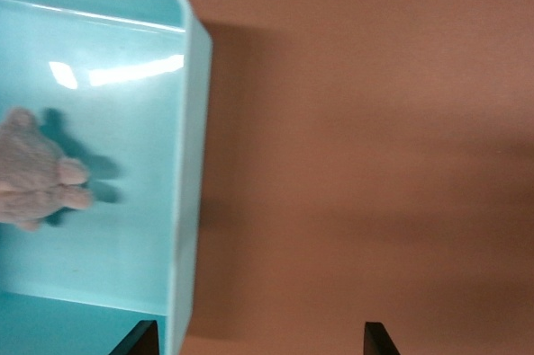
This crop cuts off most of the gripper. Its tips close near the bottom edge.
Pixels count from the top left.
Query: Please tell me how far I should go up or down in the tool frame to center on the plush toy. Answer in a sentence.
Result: Looking through the wrist camera, the vertical separation between the gripper's forward line and the plush toy is 3.0 inches up.
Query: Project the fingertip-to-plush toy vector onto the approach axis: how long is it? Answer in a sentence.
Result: The remaining forward travel before the fingers are even with the plush toy is 5.2 inches.
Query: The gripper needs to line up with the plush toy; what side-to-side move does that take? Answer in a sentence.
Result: The horizontal offset in the image from the tool tip to the plush toy is 7.8 inches left.
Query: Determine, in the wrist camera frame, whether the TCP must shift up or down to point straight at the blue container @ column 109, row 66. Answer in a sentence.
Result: From the wrist cam's viewpoint, getting the tool on the blue container means going up.
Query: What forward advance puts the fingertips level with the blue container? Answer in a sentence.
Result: Along the tool axis, the blue container sits beyond the tool tip by 6.5 inches.
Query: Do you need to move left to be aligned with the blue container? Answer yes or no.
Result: Yes.
